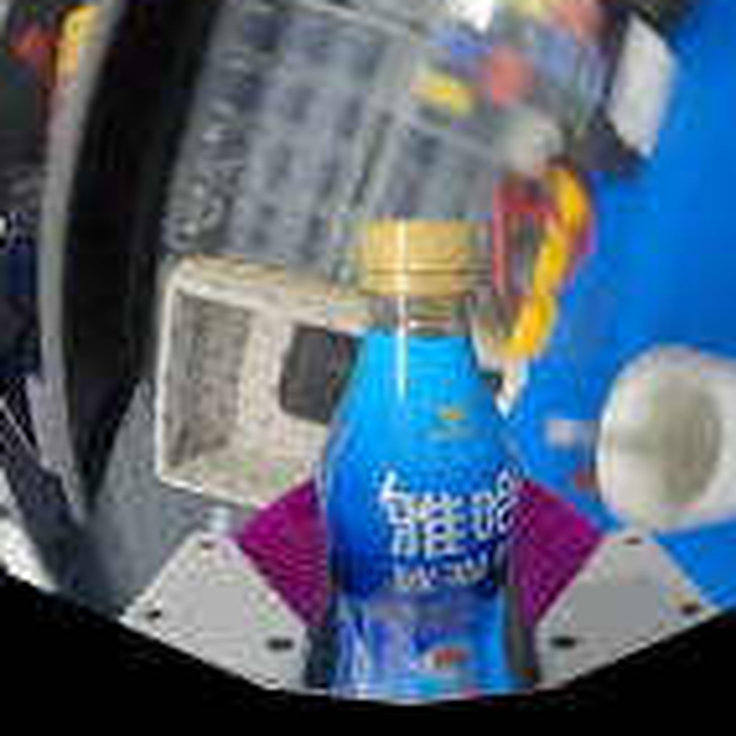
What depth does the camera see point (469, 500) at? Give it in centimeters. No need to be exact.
The depth is 10 cm.
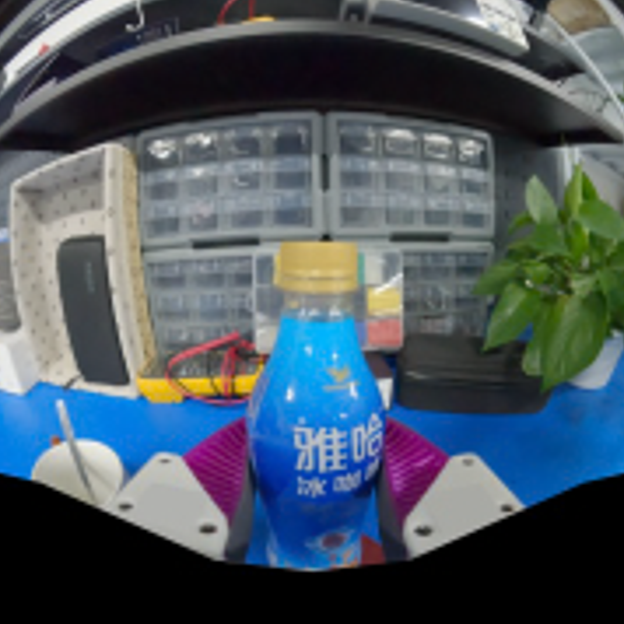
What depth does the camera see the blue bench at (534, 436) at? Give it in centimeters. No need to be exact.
The depth is 26 cm.
